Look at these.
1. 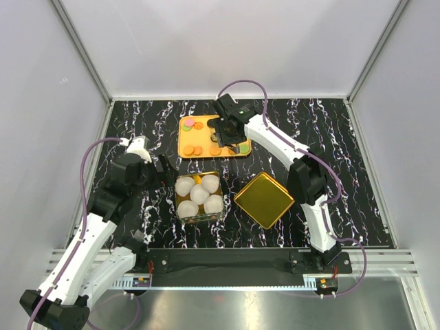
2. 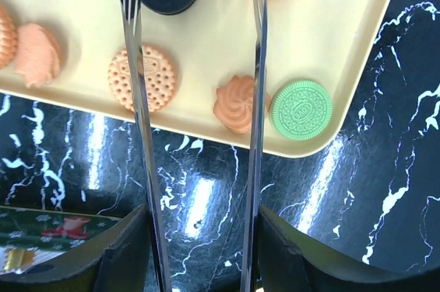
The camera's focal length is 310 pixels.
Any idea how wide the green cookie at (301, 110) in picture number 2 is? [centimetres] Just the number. 4.5
